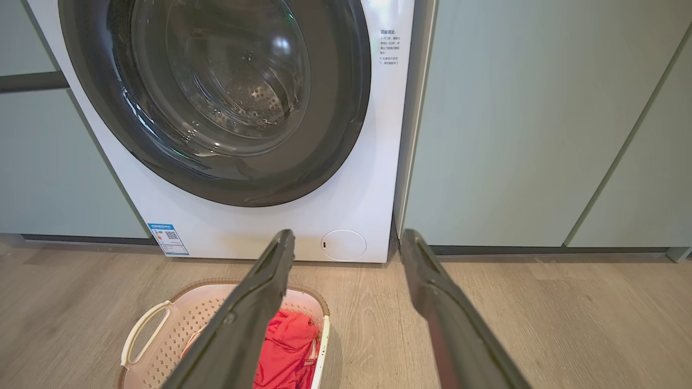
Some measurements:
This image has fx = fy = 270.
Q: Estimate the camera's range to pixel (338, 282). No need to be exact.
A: Its depth is about 68 cm.
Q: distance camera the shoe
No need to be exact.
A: The camera can't see the shoe from here.
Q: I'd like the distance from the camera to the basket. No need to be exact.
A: 48 cm, roughly.
